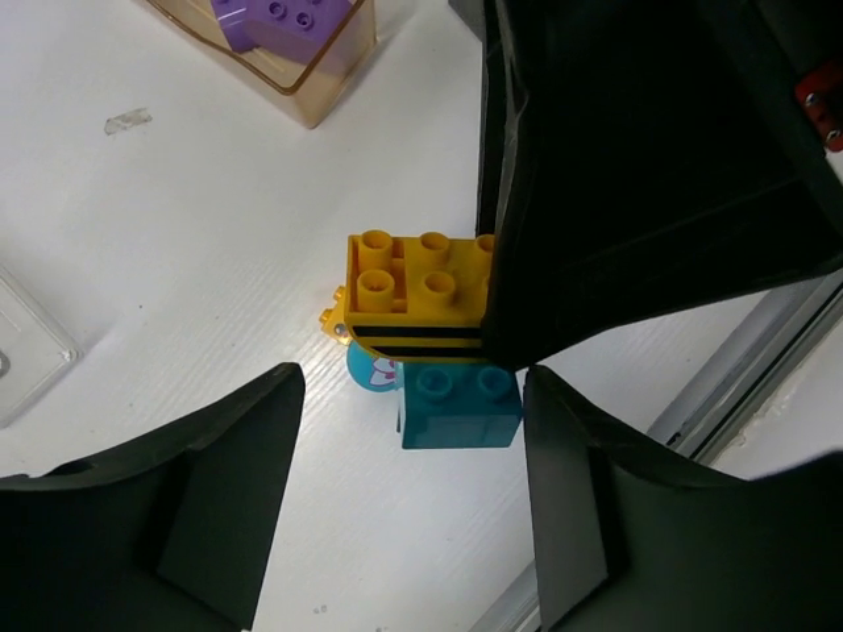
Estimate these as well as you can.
**Question:** If you rotated this photo by 180 degrees, would the teal-blue lego at (457, 404) be the lower of the two, compared with the purple lego at (241, 42)?
**Answer:** no

**Question:** Which side edge of the image, left or right, would the purple lego at (241, 42) reach first if pushed sideways along the shortest route out?
**Answer:** left

**Question:** If you're looking at the purple lego at (241, 42) in the image and want to look at the teal-blue lego at (457, 404) next, which way do you shift your gaze, left or right?
**Answer:** right

**Question:** If y grows downward from the top of the photo, does the teal-blue lego at (457, 404) have a bigger y than the purple lego at (241, 42)?
**Answer:** yes

**Question:** Subtracting the camera distance of the teal-blue lego at (457, 404) from that of the purple lego at (241, 42), is the result negative or positive?
**Answer:** positive

